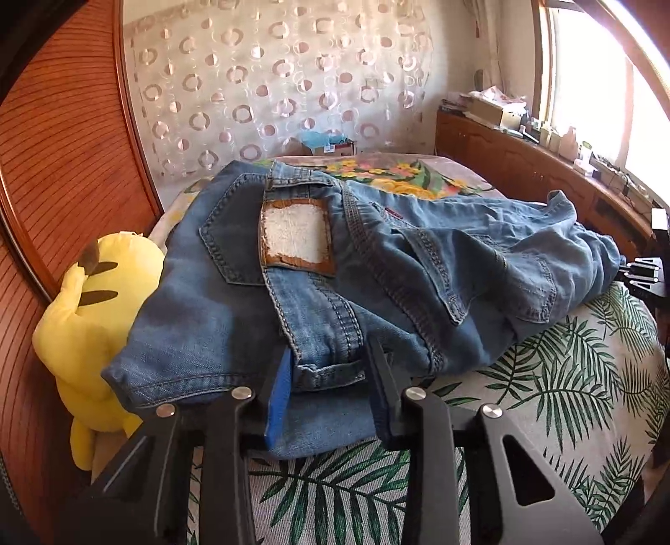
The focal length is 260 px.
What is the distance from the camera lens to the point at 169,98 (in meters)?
1.22

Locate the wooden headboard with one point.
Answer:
(50, 168)

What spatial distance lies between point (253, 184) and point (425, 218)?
6.93 inches

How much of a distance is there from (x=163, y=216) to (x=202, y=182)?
0.933 feet

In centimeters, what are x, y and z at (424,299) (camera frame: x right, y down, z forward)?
(5.4, 1.0, 13.9)

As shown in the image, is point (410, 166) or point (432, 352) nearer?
point (432, 352)

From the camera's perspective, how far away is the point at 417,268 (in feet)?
0.46

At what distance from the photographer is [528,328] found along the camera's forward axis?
0.487 feet

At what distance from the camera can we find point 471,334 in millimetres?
139

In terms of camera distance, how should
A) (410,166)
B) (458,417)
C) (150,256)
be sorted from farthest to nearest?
(410,166), (150,256), (458,417)

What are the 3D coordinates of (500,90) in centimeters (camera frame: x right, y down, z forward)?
(129.8, -145.0, 122.3)

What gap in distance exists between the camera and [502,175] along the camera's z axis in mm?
1313

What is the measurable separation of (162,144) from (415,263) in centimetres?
208.6

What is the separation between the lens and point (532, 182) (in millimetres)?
1087

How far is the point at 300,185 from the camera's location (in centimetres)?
20.2

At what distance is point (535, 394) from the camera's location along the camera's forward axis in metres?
0.14

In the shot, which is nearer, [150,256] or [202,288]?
[202,288]

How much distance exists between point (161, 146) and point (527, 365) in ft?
7.19

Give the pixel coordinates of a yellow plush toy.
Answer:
(84, 319)
